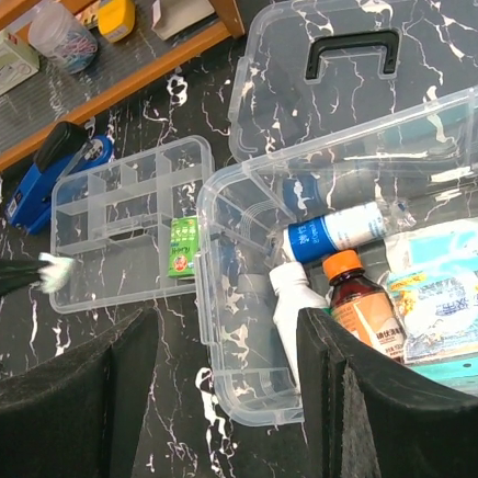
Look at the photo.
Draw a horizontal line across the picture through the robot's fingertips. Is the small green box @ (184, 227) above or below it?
above
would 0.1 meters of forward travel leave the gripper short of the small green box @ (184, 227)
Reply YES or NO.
YES
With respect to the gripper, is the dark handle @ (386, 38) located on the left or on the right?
right
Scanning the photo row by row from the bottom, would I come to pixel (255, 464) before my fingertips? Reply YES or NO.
YES
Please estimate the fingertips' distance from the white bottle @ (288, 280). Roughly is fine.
0.20 meters
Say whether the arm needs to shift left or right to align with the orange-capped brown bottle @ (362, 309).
right
